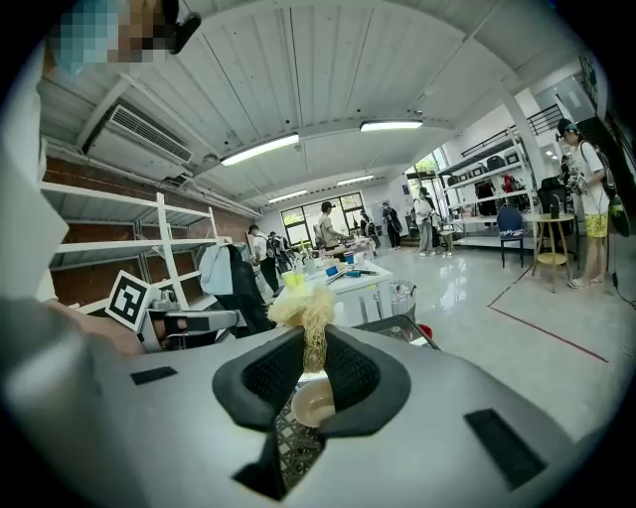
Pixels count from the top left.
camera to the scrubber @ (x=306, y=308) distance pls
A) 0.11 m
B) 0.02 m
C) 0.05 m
A
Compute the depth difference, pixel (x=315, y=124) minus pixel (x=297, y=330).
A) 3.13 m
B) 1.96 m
B
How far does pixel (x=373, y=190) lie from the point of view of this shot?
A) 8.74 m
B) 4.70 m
B
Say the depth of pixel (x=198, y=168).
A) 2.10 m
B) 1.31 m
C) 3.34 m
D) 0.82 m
A
